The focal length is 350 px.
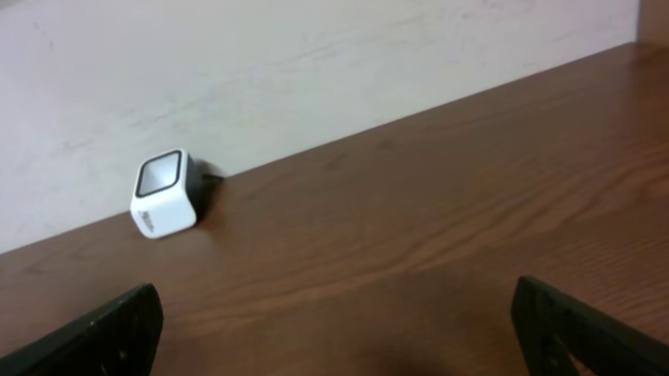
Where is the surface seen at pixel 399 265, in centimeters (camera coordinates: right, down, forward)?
(6.0, 7.1, 32.1)

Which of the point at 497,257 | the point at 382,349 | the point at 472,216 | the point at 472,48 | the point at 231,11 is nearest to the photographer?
the point at 382,349

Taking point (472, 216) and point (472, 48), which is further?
point (472, 48)

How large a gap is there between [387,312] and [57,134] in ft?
1.936

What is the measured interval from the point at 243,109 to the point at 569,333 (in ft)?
1.771

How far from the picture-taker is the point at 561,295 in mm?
81

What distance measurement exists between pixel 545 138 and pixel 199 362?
0.436 m

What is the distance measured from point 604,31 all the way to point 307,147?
0.496 m

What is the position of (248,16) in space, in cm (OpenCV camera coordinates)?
(-12.2, -24.3, 48.7)

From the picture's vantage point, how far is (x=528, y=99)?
50.0 cm

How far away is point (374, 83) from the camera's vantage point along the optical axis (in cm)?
54.7

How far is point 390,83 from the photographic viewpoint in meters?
0.549

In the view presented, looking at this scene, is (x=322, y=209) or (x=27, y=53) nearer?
(x=322, y=209)

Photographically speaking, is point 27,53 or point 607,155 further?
point 27,53

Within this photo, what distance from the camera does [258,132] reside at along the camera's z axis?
0.573 metres

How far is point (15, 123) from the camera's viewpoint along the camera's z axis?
21.21 inches

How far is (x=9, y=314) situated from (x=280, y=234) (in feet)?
1.293

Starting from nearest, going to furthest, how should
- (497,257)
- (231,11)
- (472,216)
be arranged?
(497,257)
(472,216)
(231,11)

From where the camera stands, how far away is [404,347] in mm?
254

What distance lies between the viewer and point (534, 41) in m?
0.532

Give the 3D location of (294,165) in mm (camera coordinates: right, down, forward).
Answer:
(-65, -36, 563)

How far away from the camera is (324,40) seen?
1.673 ft

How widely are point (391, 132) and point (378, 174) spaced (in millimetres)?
119
